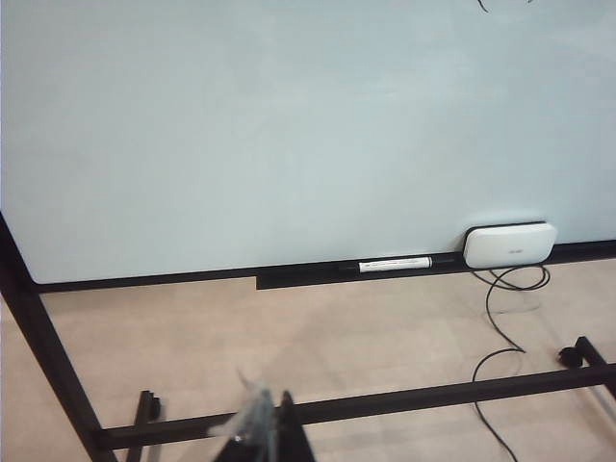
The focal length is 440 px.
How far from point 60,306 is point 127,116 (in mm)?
1336

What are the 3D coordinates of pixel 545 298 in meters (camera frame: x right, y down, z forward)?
(0.810, 0.236, 1.555)

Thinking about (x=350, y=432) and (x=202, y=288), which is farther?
(x=202, y=288)

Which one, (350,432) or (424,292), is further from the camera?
(424,292)

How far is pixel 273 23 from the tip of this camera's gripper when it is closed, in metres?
0.435

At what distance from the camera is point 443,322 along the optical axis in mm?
1466

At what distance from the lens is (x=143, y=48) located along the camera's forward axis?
44.5 centimetres

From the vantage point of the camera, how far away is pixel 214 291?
5.269 feet

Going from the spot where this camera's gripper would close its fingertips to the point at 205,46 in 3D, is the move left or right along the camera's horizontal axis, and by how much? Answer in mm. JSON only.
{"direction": "left", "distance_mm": 105}

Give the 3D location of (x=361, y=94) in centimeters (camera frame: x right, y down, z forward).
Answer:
(5.2, -15.8, 50.2)

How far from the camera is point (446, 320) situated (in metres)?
1.475

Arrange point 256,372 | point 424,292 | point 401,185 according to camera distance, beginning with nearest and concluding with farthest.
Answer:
point 401,185 < point 256,372 < point 424,292

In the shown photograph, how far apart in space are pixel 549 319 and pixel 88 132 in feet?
4.891

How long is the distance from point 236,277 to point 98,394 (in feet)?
2.938

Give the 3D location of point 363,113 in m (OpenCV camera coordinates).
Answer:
(0.055, -0.141, 0.515)

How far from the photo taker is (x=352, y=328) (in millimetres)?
1446

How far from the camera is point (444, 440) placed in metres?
1.131

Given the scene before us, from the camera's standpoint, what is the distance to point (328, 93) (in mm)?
496

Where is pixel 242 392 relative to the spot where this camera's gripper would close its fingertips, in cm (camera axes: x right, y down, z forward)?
(-20.3, 42.0, 115.8)

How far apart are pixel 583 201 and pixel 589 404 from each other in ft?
2.817

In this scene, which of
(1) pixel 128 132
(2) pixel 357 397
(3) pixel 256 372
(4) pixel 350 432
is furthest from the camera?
(3) pixel 256 372

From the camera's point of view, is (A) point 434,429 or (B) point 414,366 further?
(B) point 414,366

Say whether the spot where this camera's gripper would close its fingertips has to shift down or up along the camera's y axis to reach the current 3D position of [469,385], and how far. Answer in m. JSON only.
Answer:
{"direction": "down", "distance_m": 0.270}

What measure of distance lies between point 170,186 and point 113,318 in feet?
3.761

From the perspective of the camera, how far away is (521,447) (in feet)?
3.653

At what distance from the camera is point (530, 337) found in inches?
55.53

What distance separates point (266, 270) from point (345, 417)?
1.269 feet
